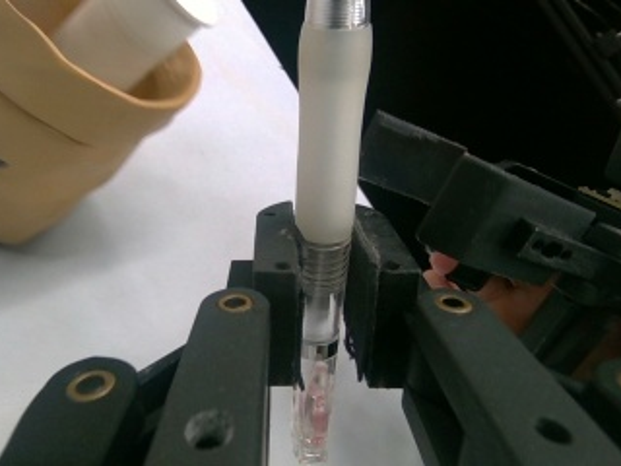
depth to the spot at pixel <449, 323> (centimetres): 7.0
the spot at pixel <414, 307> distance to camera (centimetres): 7.8
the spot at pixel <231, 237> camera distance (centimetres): 23.9
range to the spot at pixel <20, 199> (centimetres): 11.4
